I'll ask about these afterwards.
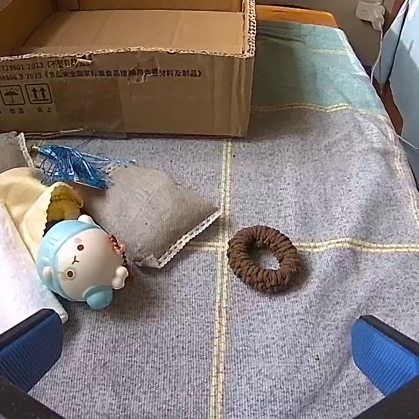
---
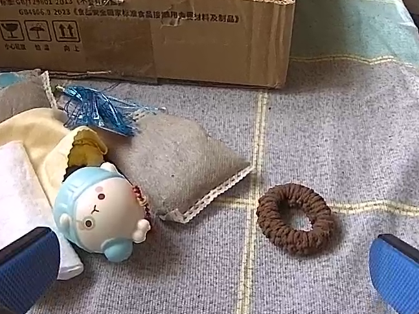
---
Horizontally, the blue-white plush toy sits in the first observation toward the left.
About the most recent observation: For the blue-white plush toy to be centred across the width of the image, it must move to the right.
